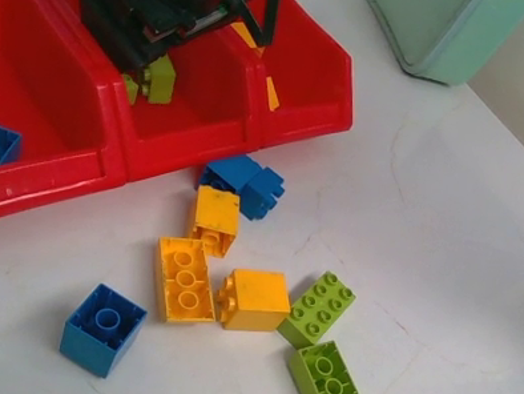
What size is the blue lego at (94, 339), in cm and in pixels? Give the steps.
Physical size ≈ 4.7 cm
Edges: (78, 364), (123, 297)
Apparent size = √((123 − 78)² + (364 − 297)²) = 81 px
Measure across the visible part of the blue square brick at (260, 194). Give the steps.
Physical size ≈ 2.7 cm
Edges: (248, 182), (273, 206)
Apparent size = √((273 − 248)² + (206 − 182)²) = 35 px
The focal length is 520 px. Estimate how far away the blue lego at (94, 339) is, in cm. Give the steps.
Distance = focal length × physical size ÷ apparent size = 520 × 4.7 ÷ 81 = 30.2 cm
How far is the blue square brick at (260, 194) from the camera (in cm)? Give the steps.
Distance = focal length × physical size ÷ apparent size = 520 × 2.7 ÷ 35 = 40.1 cm
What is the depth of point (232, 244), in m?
0.408
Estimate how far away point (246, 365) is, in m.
0.356
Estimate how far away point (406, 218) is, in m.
0.529
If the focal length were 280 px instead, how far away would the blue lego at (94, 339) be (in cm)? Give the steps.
Distance = focal length × physical size ÷ apparent size = 280 × 4.7 ÷ 81 = 16.2 cm
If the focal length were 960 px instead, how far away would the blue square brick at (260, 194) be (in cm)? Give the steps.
Distance = focal length × physical size ÷ apparent size = 960 × 2.7 ÷ 35 = 74.1 cm
